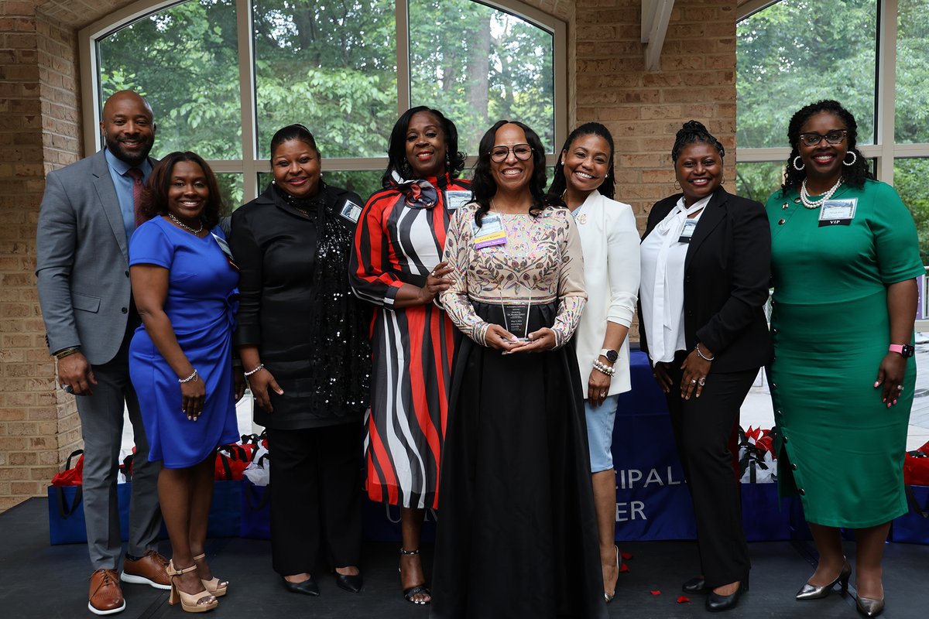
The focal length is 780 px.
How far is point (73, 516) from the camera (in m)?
3.627
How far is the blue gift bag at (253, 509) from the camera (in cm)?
365.0
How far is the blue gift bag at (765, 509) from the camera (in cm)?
352.9
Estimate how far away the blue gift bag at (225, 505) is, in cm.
367.8
